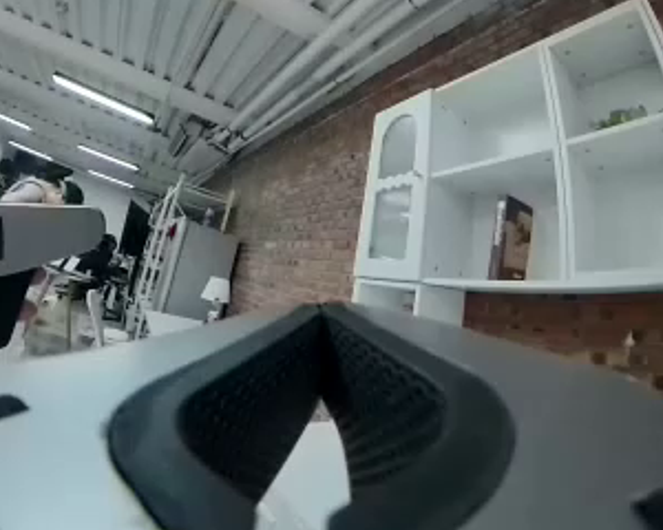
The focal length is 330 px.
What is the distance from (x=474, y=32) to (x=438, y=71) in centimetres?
25.9

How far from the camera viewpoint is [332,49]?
1.696m

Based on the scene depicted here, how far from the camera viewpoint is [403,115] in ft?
3.595

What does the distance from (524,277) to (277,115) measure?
2.305 metres

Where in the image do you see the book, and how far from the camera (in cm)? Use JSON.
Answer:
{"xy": [511, 237], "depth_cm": 87.5}

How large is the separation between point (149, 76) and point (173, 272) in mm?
2086

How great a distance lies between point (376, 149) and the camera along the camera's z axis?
3.927ft

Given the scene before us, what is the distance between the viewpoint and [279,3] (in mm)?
1546

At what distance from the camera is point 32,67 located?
2.934 metres

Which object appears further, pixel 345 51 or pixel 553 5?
pixel 345 51

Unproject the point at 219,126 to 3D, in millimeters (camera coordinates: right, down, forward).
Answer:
(-1323, -1549, 3512)

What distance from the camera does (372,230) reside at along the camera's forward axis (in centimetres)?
115.1

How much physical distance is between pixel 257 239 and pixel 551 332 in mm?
2341

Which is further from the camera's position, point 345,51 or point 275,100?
point 275,100

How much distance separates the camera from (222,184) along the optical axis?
423.3 centimetres

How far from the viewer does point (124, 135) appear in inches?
176.62

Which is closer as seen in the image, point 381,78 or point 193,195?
point 381,78

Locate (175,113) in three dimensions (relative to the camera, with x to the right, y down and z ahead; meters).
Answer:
(-2.037, -1.832, 3.693)
